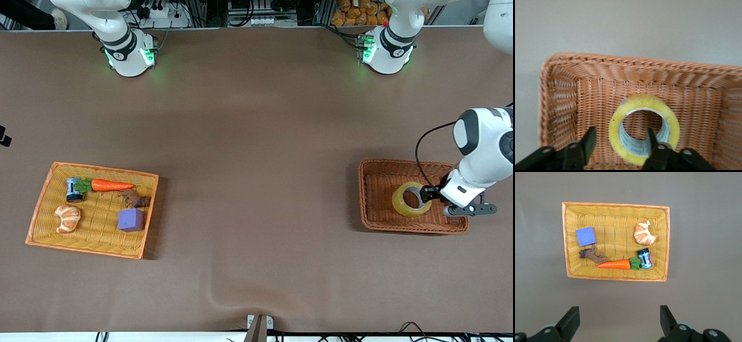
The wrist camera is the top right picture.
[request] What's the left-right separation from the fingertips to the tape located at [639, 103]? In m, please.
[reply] right: 0.024 meters
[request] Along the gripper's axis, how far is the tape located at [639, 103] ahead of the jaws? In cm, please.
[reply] about 4.9 centimeters
